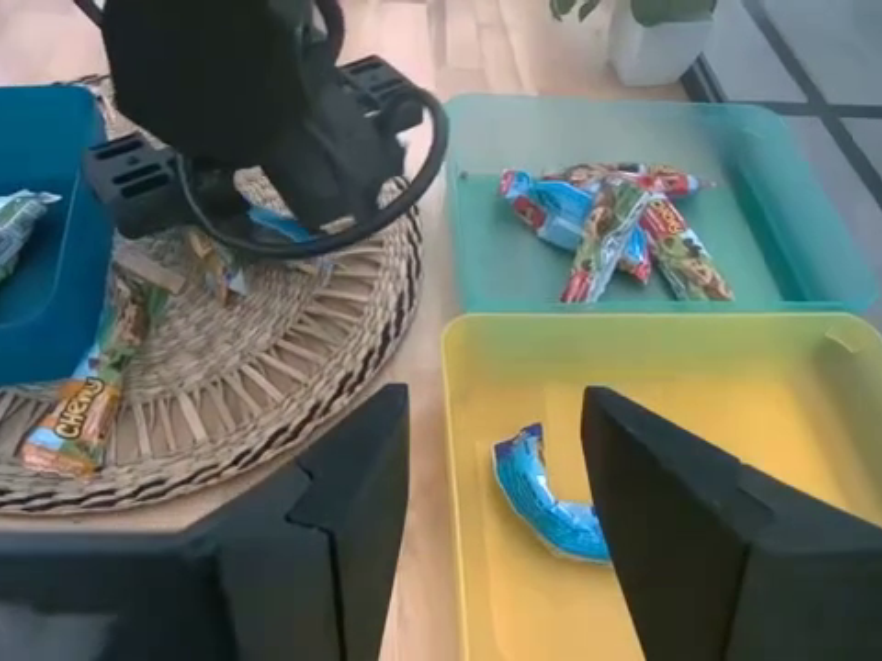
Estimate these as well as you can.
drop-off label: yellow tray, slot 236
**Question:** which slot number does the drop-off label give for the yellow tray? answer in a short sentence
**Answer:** the label gives slot 236.

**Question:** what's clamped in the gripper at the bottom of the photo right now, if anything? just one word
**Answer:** nothing

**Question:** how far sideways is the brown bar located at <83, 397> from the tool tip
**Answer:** 20.0 cm left

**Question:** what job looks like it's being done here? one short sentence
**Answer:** it looks like wrapped snack bars are being sorted into different trays.

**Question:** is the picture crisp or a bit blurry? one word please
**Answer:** blurry

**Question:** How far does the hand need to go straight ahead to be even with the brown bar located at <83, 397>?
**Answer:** 18.4 cm

